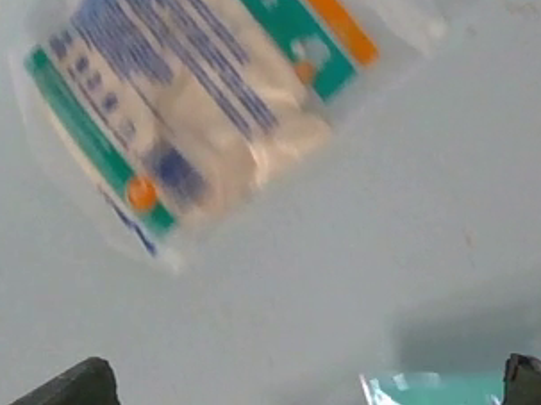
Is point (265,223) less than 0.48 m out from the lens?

Yes.

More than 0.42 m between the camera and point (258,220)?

No.

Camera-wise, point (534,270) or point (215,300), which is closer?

point (534,270)

